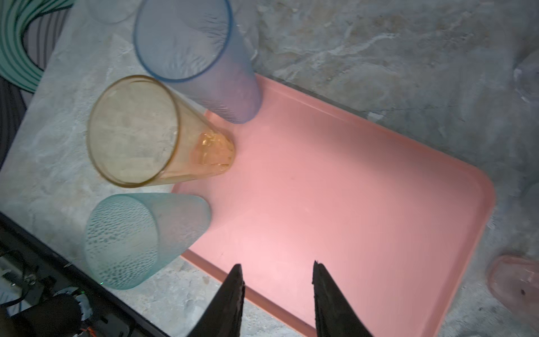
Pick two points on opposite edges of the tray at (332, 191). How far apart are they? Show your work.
True span ≈ 27.5 cm
Edge pixels: (279, 319), (367, 120)
Apparent span = √((367 - 279)² + (319 - 120)²) = 218 px
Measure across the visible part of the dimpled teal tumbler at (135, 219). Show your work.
True span ≈ 7.5 cm
Edge pixels: (117, 194), (167, 263)
Apparent span = √((167 - 117)² + (263 - 194)²) = 85 px
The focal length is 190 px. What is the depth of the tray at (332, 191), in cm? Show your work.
Distance = focal length × true span / apparent span = 190 × 27.5 / 218 = 24.0 cm
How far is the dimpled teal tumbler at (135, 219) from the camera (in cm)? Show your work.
Distance = focal length × true span / apparent span = 190 × 7.5 / 85 = 16.8 cm
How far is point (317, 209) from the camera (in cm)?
26.1
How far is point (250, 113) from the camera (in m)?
0.260
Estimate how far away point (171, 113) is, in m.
0.159
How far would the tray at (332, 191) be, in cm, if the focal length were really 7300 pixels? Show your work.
Distance = focal length × true span / apparent span = 7300 × 27.5 / 218 = 920.9 cm
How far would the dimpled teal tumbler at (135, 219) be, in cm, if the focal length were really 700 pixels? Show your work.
Distance = focal length × true span / apparent span = 700 × 7.5 / 85 = 61.8 cm
